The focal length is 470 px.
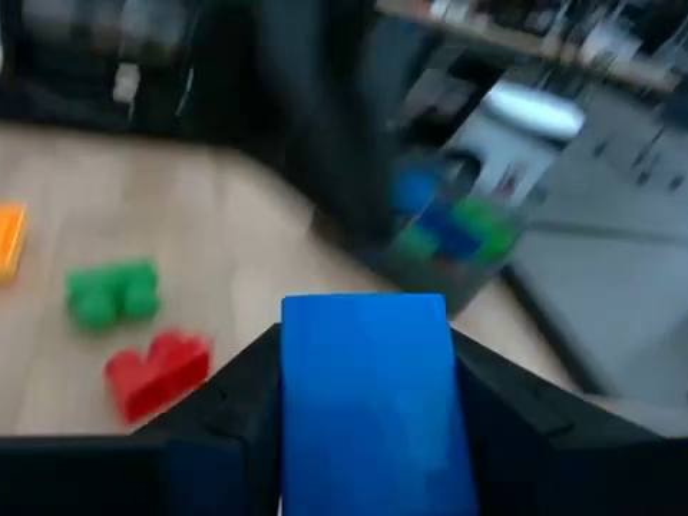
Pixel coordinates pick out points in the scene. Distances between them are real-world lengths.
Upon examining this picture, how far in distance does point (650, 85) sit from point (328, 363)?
3297 mm

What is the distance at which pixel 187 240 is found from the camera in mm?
415

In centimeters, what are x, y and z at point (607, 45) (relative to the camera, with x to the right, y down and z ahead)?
(141.7, -115.2, 260.5)

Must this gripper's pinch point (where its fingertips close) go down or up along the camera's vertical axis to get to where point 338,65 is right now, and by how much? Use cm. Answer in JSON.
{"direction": "up", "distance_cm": 8.2}

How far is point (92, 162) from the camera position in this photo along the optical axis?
1.481 ft

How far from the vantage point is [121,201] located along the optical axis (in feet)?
1.39

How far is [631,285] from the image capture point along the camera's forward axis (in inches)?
98.56

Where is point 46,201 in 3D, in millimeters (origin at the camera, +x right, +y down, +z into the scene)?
(-264, -50, 392)

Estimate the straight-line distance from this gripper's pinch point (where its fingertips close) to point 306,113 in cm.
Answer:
6.5

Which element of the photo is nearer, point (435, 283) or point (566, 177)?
point (435, 283)

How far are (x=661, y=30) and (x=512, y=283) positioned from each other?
3928mm

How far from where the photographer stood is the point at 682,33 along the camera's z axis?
3.41 meters

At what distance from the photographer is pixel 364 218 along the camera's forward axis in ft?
0.41

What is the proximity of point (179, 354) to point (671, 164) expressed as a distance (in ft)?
16.78

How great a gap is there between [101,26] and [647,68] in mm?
3268

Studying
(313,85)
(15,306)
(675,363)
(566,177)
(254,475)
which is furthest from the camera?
(566,177)

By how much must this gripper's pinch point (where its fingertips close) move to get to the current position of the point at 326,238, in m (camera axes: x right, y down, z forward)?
(-0.022, -0.039, 0.373)

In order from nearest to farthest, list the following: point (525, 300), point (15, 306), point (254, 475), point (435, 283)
point (254, 475), point (15, 306), point (435, 283), point (525, 300)

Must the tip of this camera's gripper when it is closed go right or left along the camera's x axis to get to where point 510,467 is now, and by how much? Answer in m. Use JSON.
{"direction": "right", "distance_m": 0.021}

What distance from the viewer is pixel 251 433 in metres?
0.06

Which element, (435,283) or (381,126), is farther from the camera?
(435,283)

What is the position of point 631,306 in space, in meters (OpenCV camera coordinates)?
(1.391, 0.233, 2.344)

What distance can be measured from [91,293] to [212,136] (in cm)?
21.1

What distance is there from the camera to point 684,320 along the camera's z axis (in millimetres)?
2394

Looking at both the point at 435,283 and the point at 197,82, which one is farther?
the point at 435,283

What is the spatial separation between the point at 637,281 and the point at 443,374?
9.502ft

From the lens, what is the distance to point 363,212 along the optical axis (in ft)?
0.42
